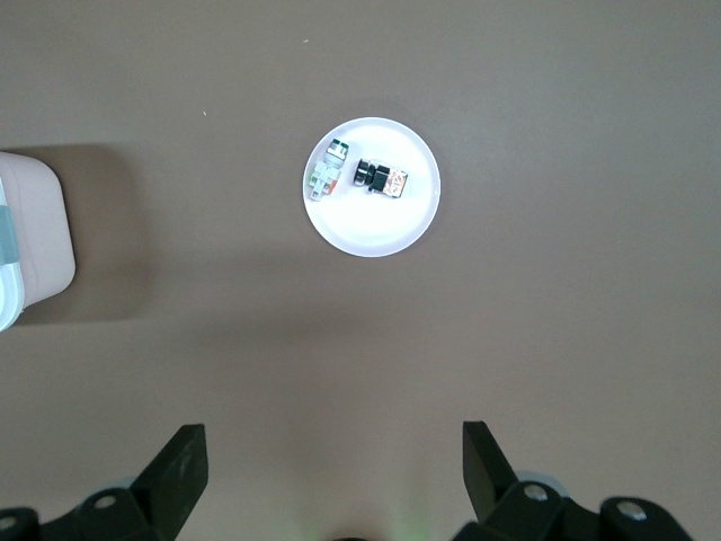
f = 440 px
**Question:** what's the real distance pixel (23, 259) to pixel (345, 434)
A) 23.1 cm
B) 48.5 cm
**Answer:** B) 48.5 cm

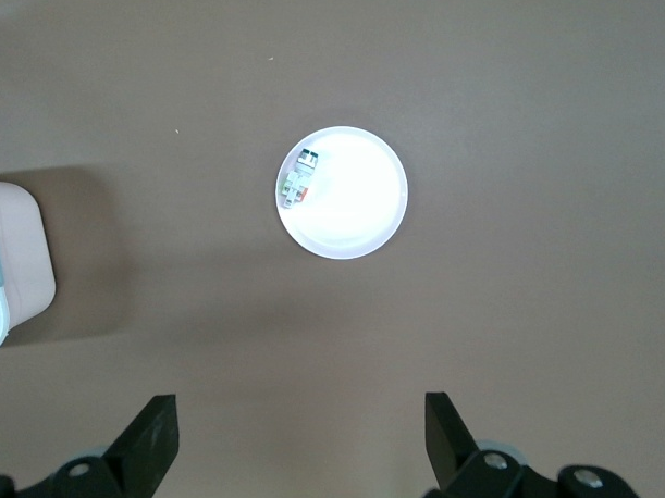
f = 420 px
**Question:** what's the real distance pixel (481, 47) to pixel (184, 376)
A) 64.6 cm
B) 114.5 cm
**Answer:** A) 64.6 cm

